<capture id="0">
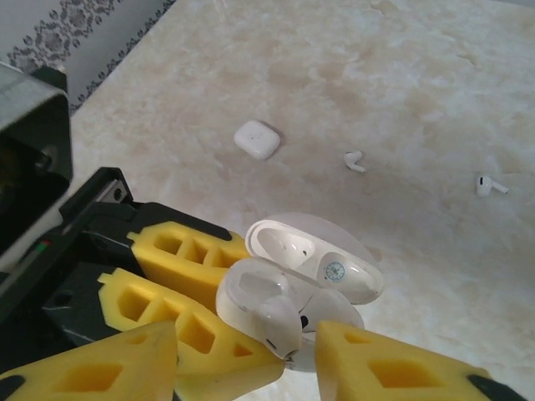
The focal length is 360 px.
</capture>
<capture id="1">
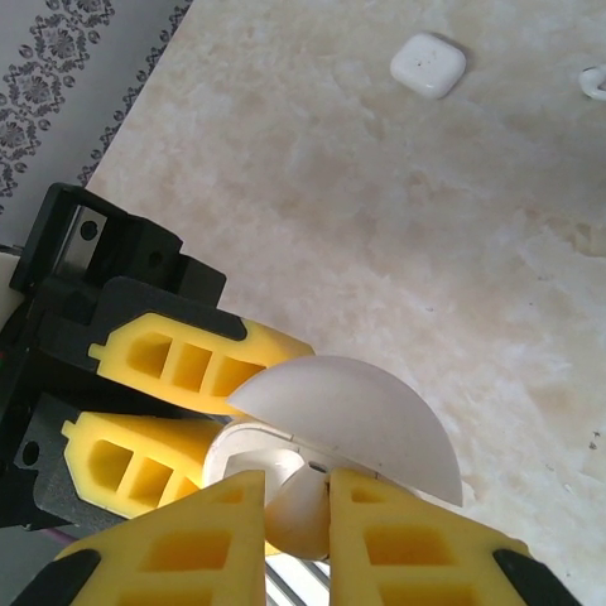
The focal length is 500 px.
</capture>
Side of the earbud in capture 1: right.
